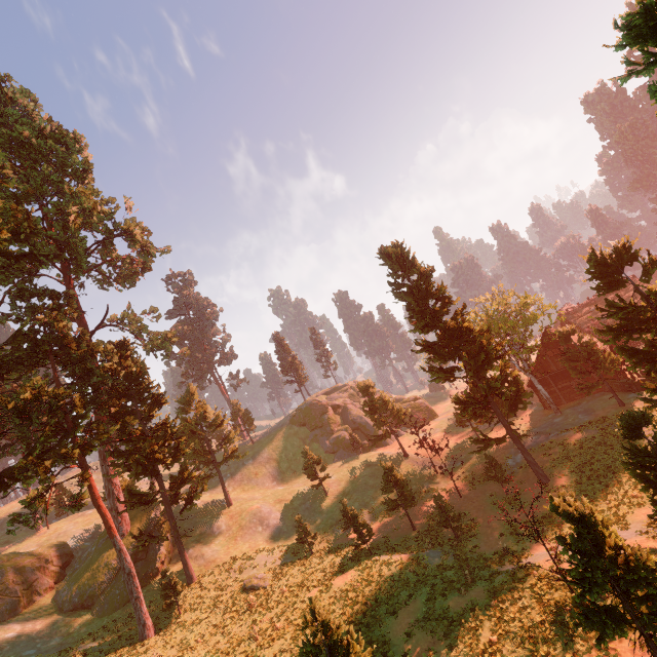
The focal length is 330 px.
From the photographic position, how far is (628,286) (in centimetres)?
5031

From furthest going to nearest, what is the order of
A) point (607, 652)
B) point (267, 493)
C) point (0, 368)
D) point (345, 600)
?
point (267, 493)
point (0, 368)
point (345, 600)
point (607, 652)

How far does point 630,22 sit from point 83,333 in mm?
37120

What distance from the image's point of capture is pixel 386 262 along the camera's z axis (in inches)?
1276

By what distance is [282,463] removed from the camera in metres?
52.1

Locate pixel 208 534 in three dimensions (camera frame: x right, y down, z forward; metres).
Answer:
(-13.61, 23.42, 37.38)

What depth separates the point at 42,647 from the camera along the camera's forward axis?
25.1 metres

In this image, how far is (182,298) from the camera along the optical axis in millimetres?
74625

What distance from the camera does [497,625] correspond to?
15.7 metres

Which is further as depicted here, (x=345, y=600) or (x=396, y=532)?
(x=396, y=532)

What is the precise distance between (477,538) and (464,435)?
71.5ft

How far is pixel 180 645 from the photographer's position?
21.4m

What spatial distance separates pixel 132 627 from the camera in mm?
25391

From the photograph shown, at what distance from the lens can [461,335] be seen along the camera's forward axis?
28.4 metres

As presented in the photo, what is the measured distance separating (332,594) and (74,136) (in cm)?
5394

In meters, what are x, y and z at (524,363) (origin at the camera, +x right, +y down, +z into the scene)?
(22.25, 4.03, 37.38)

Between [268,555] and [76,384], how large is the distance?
2393cm

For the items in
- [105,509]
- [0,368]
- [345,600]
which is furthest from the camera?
[0,368]

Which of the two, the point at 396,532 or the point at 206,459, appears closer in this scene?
the point at 396,532

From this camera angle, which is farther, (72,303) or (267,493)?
(267,493)

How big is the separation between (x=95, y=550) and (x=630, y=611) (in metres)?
42.2

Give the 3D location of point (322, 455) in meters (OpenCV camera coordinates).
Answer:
(-0.89, 20.07, 52.00)

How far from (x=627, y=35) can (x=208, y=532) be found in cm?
4694
